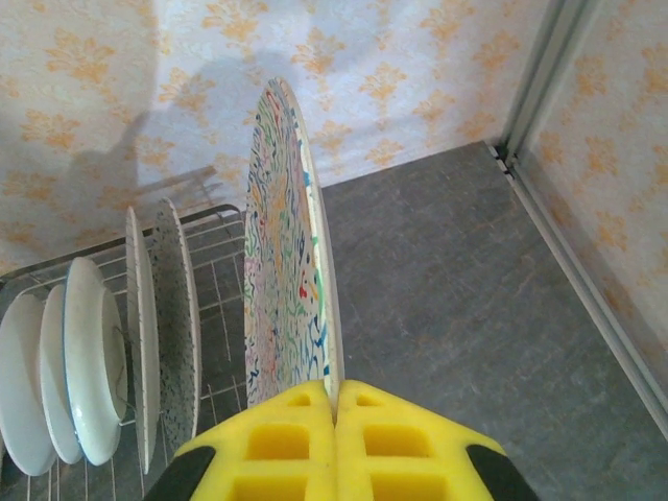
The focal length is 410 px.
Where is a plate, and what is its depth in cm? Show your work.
Pixel: (24, 430)
Edge pixels: (15, 298), (30, 475)
Apparent span = sqrt((30 - 15)^2 + (475 - 298)^2) = 178 px
Physical span ≈ 16.3 cm
Depth = focal length * physical span / apparent span = 410 * 16.3 / 178 = 37.5 cm
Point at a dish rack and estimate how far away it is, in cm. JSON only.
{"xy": [214, 230], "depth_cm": 59.8}
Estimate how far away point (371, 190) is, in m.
0.61
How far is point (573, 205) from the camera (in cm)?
56.3
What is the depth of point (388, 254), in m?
0.56
